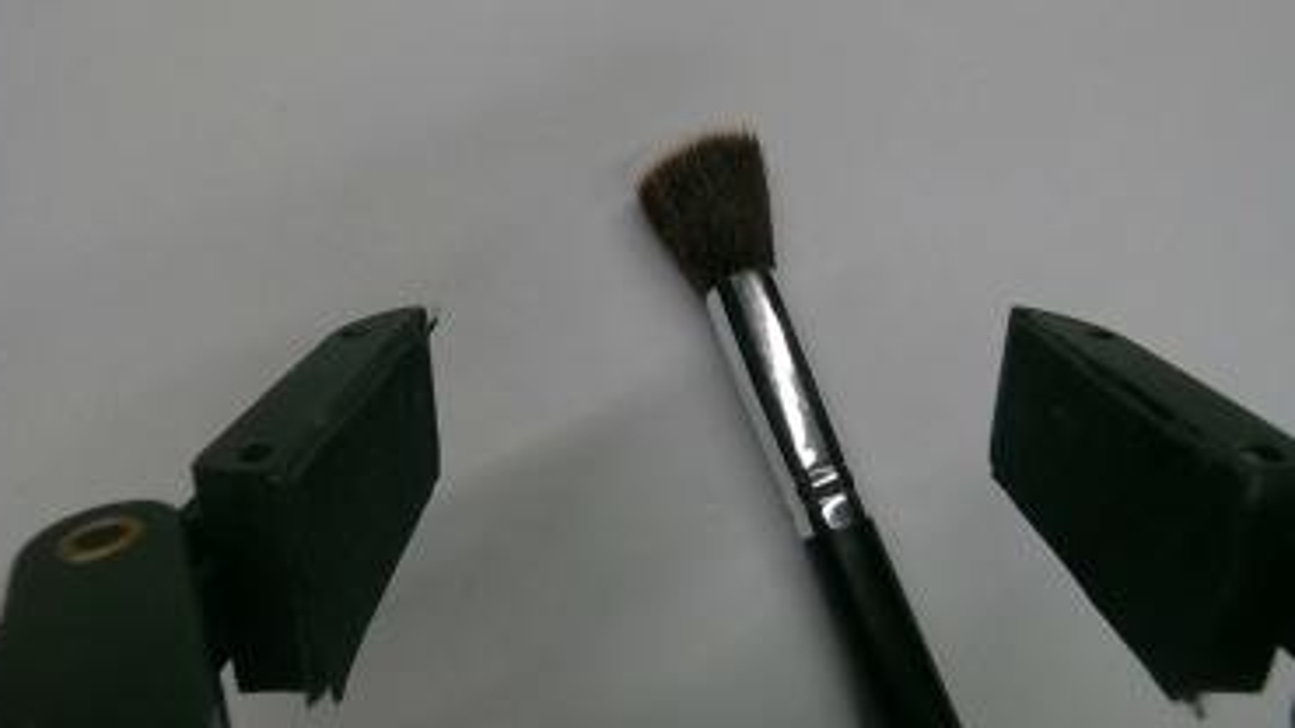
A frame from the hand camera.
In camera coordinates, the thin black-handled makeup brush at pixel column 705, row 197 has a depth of 14 cm.
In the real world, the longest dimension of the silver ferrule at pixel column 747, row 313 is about 5 cm.
